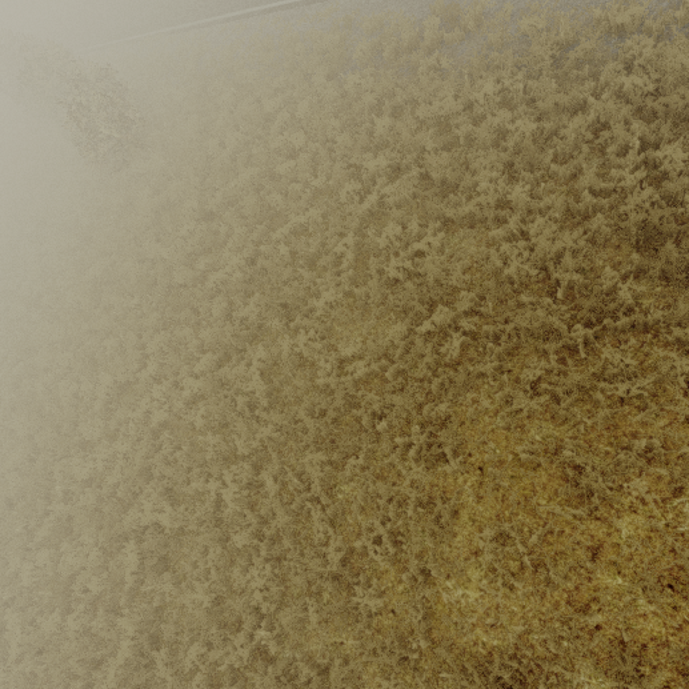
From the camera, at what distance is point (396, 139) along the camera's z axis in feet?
33.6

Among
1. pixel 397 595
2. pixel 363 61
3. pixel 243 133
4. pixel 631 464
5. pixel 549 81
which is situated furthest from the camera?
pixel 243 133

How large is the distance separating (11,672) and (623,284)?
14.4 m

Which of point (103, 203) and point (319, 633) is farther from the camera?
point (103, 203)

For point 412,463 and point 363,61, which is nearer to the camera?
point 412,463

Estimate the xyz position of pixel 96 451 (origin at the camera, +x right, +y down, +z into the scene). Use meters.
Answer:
(-6.33, 2.73, 10.60)

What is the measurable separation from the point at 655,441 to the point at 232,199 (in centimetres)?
1140

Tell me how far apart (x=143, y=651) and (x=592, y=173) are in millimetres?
11567

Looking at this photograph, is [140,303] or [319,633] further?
[140,303]

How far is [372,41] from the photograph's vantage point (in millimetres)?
12155

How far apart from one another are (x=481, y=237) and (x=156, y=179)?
39.4ft

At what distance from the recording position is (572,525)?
584 centimetres

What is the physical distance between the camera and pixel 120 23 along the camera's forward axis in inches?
1022

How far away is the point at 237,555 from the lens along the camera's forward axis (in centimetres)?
788

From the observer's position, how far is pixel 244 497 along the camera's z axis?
315 inches

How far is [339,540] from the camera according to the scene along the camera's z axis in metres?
7.16

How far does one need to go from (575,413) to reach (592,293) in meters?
2.06

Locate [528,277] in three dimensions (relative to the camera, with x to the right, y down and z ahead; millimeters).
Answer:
(3108, -1122, 7383)

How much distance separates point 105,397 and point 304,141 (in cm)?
882

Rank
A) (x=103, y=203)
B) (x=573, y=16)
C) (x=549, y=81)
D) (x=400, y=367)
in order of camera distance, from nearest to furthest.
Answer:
(x=400, y=367), (x=549, y=81), (x=573, y=16), (x=103, y=203)

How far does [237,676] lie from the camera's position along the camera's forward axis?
6.96 m

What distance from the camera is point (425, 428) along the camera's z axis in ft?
23.9
